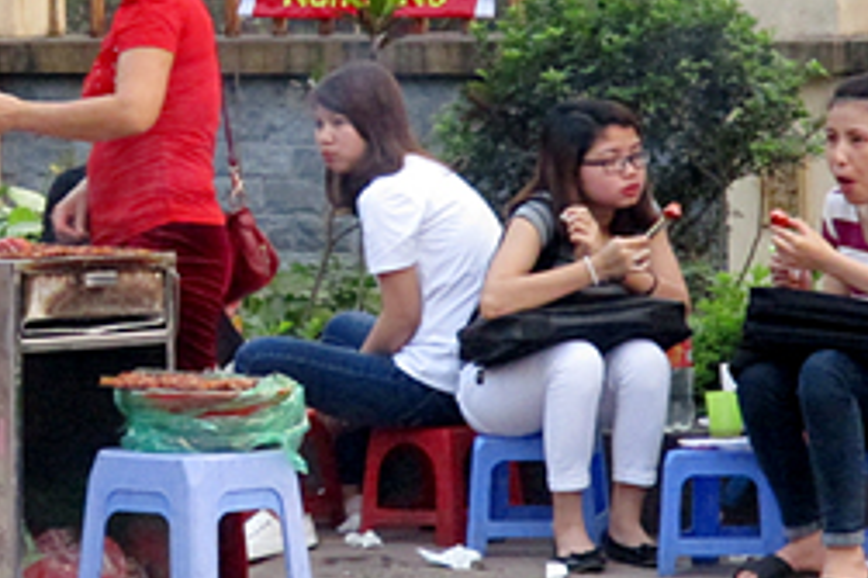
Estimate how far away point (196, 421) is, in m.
11.102
